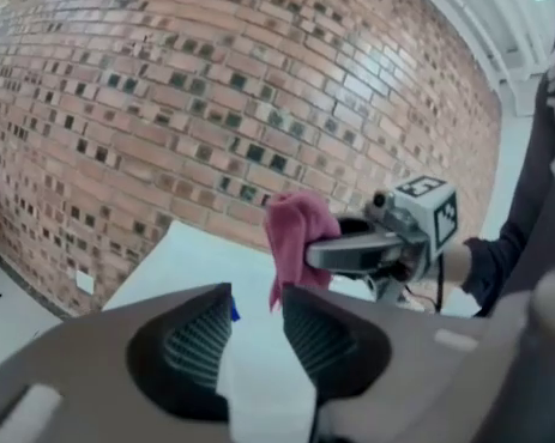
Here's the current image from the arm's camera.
Range to the point at <162, 163>, in mm? Roughly is fine. Return JSON. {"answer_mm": 457}
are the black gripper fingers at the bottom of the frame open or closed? They're open, with a gap between them.
Need depth of the cloth near <296, 226> from the camera. Give it in mm. Roughly is fine. Return JSON. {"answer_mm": 164}
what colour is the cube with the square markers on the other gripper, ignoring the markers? white
how far away is the point at <139, 76> from the camera in this shot
Give it in mm. Roughly is fine. Return JSON. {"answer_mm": 349}
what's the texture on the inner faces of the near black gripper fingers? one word Ridged
Is the point at <128, 211> more distant from the camera than 200 mm? Return JSON. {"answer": true}
